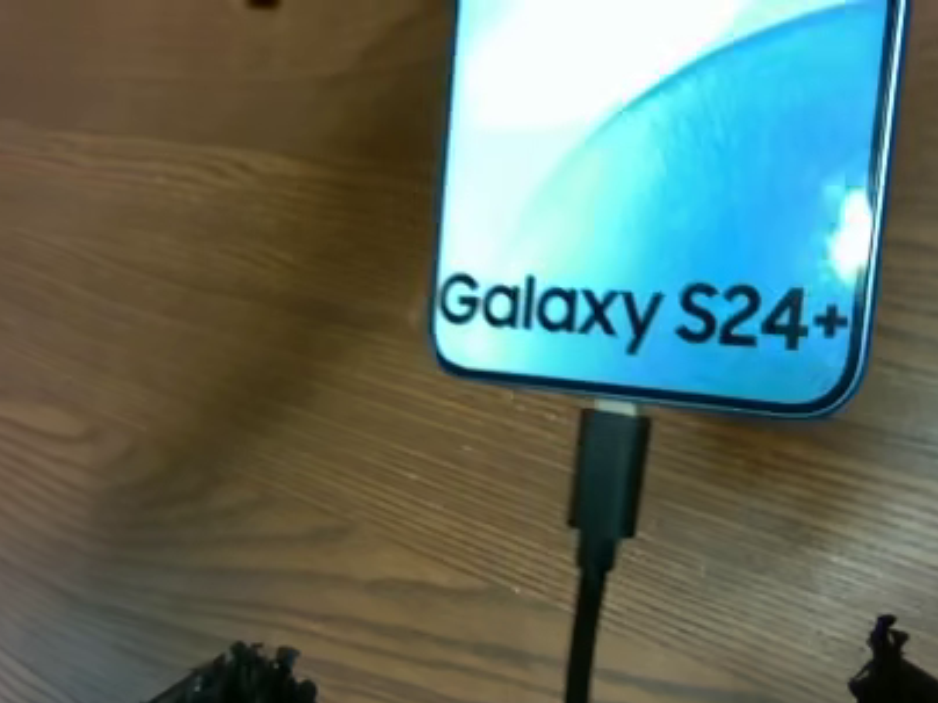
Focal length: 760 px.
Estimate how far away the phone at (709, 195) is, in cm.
12.3
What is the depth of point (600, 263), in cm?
11.9
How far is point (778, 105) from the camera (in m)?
0.11
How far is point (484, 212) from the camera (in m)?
0.13
